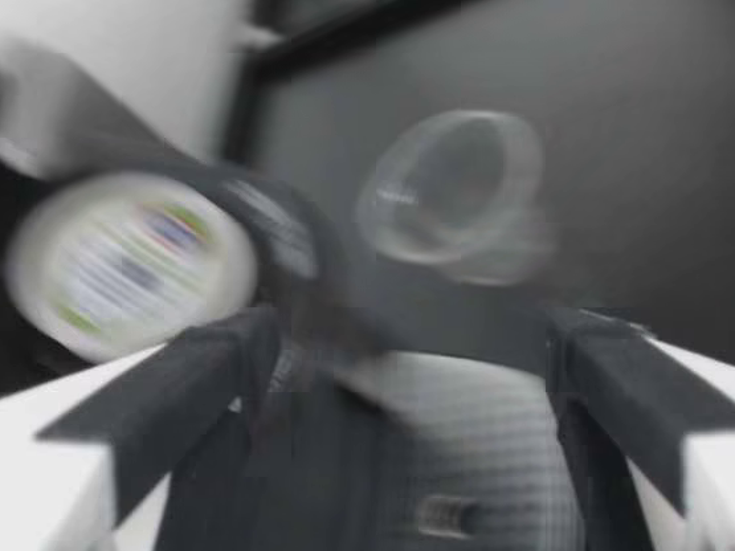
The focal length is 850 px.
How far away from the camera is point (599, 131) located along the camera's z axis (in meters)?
0.490

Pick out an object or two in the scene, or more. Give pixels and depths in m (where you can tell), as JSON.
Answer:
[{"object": "capsule", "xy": [131, 280]}, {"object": "tray", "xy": [469, 460], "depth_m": 0.407}, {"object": "cup", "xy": [462, 194], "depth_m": 0.487}]

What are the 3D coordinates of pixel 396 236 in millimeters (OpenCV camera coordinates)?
(16, -21, 458)

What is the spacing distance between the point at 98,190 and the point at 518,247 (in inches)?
10.50

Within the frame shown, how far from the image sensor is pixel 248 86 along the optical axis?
716 mm

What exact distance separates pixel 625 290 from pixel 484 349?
84 millimetres

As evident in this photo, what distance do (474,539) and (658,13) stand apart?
32.6cm

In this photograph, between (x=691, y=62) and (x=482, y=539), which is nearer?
(x=482, y=539)

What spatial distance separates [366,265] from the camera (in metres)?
0.548

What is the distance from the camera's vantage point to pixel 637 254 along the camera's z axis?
1.443ft

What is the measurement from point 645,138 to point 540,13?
0.450ft

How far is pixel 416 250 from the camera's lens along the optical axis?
1.506 ft

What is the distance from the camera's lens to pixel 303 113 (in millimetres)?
659

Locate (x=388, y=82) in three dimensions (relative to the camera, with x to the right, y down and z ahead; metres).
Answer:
(0.015, -0.141, 0.617)

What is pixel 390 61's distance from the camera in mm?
627

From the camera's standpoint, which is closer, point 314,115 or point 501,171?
point 501,171

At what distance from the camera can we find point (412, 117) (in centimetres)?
58.7

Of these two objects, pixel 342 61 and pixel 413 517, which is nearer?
pixel 413 517
